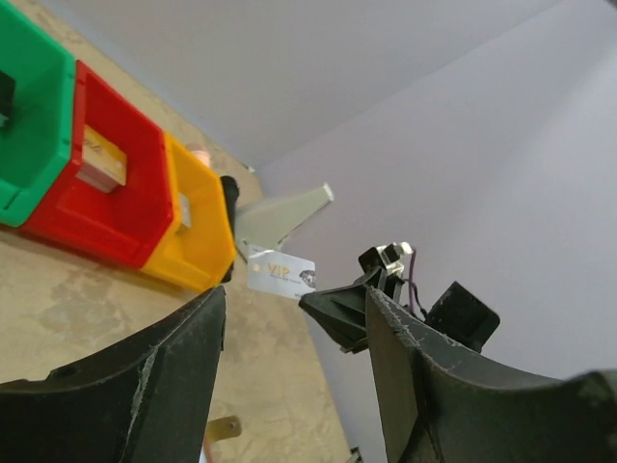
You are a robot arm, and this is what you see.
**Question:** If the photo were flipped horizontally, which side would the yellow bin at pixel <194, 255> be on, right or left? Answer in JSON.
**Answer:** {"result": "right"}

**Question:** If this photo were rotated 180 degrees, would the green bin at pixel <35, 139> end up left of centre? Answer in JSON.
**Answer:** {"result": "no"}

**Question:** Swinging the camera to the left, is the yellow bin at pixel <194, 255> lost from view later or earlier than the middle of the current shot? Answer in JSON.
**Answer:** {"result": "later"}

